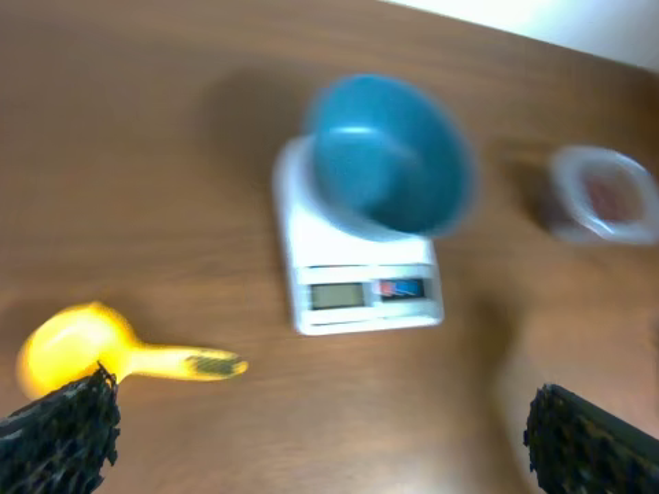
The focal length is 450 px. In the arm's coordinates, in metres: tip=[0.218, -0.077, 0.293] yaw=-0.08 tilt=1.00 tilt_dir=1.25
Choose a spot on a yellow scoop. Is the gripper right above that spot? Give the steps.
Yellow scoop: pixel (87, 335)
Spot straight below the gripper: (189, 466)
Offset right in the image: about -0.089 m
Offset up in the image: about 0.083 m
Image right, in the arm's axes = (cos(yaw), sin(yaw)) = (cos(-0.08), sin(-0.08)) = (0.997, -0.080)
Image up, in the arm's axes = (-sin(yaw), cos(yaw)) = (0.080, 0.997)
Move = offset right * image right + offset up * image up = -0.089 * (0.997, -0.080) + 0.083 * (0.080, 0.997) = (-0.082, 0.090) m
New position = tip + move = (0.218, -0.077) + (-0.082, 0.090) = (0.136, 0.013) m
Distance to move = sqrt((-0.082)^2 + 0.090^2) = 0.122 m
Lined up (within 0.02 m)? 0.122 >= 0.02, so no
